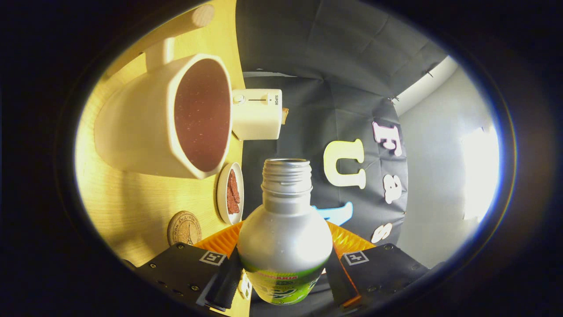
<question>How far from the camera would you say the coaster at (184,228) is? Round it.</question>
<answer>0.14 m.</answer>
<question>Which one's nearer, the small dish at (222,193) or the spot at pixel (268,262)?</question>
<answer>The spot at pixel (268,262).</answer>
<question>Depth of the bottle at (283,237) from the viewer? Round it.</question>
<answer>0.07 m.</answer>
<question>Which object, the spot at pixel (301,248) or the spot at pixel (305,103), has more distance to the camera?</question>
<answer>The spot at pixel (305,103).</answer>
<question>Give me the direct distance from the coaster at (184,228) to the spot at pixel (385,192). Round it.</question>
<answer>1.11 m.</answer>
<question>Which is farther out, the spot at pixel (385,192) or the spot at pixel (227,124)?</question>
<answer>The spot at pixel (385,192).</answer>
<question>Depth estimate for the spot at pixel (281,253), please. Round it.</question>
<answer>0.07 m.</answer>
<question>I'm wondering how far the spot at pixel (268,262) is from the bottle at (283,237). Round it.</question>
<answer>0.02 m.</answer>
